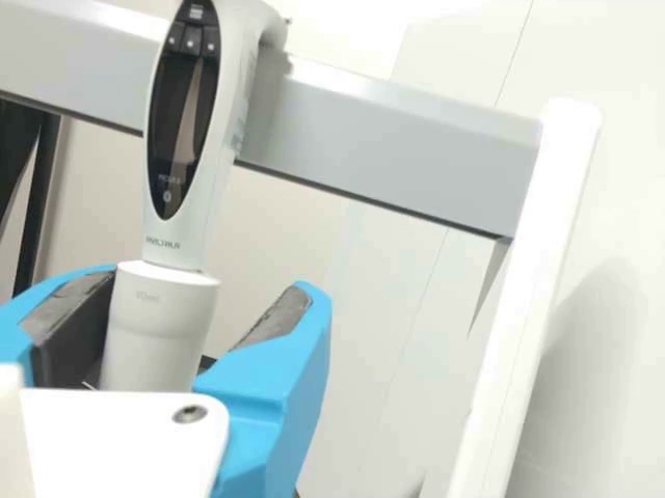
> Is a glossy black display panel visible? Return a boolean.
true
